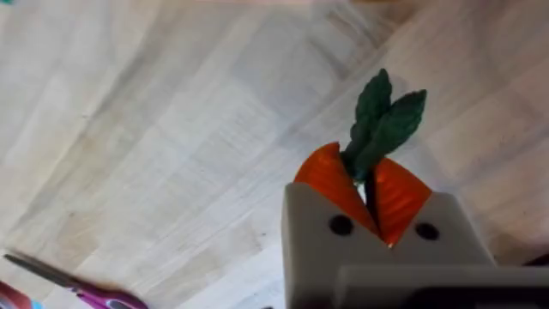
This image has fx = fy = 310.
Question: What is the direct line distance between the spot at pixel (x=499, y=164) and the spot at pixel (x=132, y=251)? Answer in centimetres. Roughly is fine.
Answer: 41

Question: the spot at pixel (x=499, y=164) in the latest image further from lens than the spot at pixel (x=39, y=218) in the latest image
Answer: No.

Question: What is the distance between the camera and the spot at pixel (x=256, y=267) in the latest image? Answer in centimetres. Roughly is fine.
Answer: 37

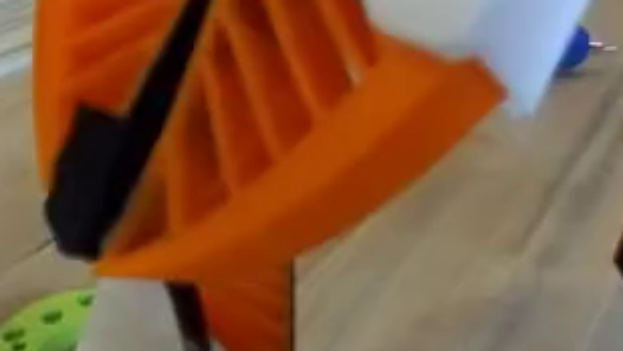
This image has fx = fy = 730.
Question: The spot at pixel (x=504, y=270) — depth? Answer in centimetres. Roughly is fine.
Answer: 43

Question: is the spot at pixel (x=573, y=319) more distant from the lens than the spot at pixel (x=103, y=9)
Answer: Yes.

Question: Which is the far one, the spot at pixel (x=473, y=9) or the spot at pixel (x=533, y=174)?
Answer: spot at pixel (x=533, y=174)

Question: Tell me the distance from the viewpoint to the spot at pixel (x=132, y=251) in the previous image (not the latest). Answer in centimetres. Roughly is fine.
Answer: 39

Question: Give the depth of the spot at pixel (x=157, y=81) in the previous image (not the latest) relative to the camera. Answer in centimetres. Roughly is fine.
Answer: 30

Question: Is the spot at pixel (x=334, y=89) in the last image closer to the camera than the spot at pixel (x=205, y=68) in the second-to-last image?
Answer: Yes.

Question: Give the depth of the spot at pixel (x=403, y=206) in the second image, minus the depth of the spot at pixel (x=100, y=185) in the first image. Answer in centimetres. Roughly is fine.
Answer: 12

